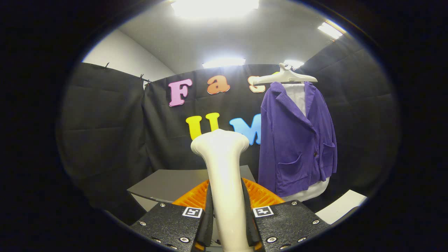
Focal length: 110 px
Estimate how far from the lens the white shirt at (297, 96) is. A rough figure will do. 45 centimetres
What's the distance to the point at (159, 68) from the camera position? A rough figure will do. 183 centimetres
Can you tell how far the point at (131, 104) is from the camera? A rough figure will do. 79 centimetres
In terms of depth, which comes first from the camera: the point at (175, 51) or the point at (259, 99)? the point at (259, 99)
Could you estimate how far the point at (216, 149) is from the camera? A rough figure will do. 14 centimetres
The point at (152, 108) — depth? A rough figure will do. 95 centimetres
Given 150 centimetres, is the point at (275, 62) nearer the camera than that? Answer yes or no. no
